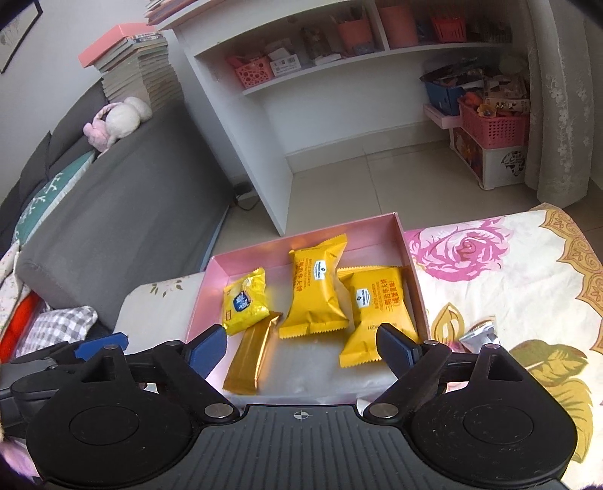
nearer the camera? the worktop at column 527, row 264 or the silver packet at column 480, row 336 The silver packet
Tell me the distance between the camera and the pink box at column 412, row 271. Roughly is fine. About 0.25 m
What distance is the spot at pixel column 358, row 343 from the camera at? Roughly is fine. About 0.23 m
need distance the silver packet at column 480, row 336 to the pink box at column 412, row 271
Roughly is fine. About 0.09 m
